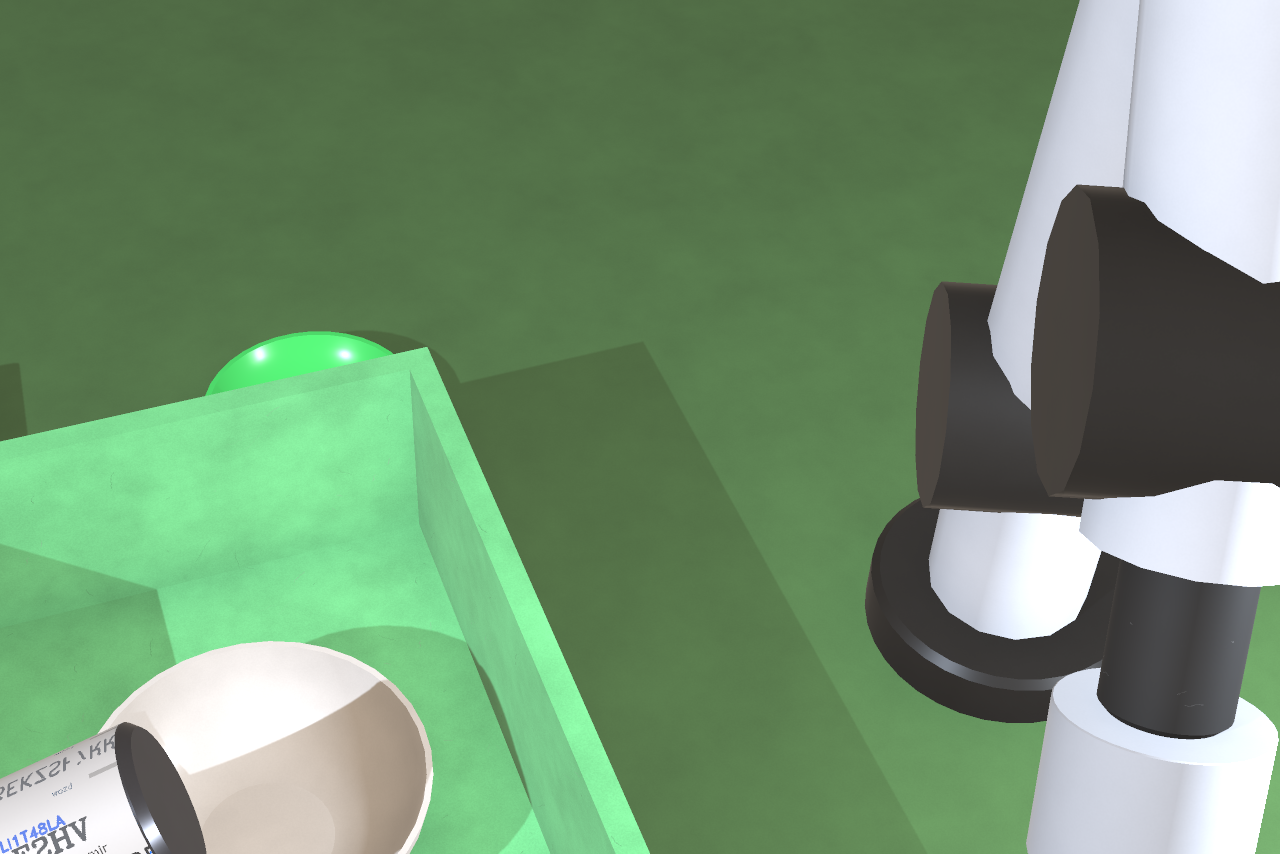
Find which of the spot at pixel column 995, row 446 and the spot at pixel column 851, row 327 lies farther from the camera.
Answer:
the spot at pixel column 851, row 327
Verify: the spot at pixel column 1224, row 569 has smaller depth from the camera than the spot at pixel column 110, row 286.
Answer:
yes
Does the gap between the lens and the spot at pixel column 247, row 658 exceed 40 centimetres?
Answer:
yes
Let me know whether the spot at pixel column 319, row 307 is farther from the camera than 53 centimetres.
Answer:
yes
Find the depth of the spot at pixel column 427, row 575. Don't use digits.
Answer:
one hundred two centimetres
